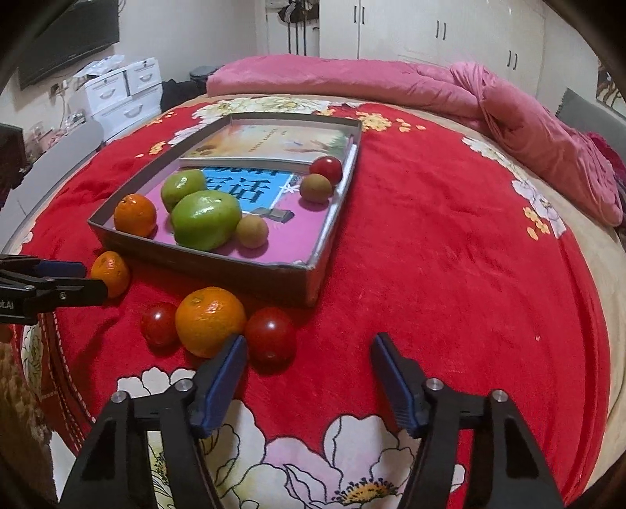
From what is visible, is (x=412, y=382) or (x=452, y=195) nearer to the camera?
(x=412, y=382)

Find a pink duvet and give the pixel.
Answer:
(508, 117)

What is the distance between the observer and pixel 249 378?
4.62 inches

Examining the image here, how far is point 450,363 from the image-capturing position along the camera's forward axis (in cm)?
11.4

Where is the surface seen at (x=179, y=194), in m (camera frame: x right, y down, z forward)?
(-0.108, -0.066, 0.170)

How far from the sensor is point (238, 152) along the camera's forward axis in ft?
0.838

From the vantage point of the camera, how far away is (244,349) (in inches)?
4.39

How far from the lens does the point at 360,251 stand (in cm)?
16.7

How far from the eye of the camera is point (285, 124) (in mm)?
325

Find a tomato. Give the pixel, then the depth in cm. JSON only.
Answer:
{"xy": [270, 338], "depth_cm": 11.5}

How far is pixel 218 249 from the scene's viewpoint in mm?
168

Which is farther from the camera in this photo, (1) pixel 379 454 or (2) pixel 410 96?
(2) pixel 410 96

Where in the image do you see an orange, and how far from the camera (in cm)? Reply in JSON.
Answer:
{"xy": [209, 320], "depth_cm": 11.5}

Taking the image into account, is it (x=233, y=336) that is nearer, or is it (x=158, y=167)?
(x=233, y=336)

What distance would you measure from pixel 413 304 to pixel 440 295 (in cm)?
2.4

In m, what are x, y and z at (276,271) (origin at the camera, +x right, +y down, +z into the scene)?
(-0.017, -0.002, 0.122)

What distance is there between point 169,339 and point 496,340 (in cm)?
20.6

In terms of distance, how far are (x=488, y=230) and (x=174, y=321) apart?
0.266 m

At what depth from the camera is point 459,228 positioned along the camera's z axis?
18.6cm

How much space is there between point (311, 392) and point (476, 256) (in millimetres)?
167
